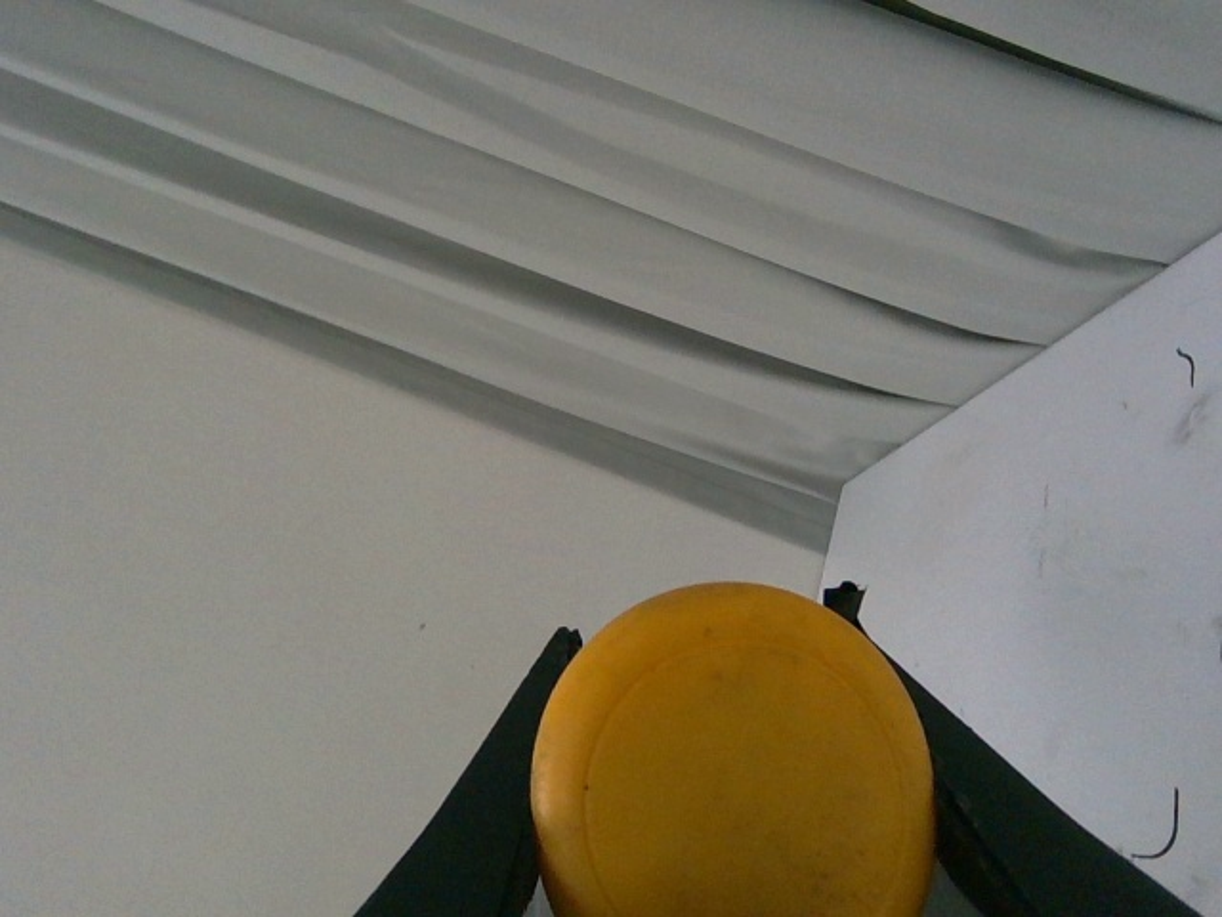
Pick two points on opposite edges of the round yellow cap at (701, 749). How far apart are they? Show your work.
Physical size: about 3.7 cm
Edges: (533, 749), (927, 749)
Size in pixels = 927 - 533 = 394 px
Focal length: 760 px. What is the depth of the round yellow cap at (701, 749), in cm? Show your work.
Distance from the camera = focal length * physical size / size in pixels = 760 * 3.7 / 394 = 7.1 cm
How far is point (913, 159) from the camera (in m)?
0.450
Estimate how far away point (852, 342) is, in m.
0.659
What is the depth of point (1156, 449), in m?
0.460
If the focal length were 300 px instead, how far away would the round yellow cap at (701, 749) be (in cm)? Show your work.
Distance from the camera = focal length * physical size / size in pixels = 300 * 3.7 / 394 = 2.8 cm
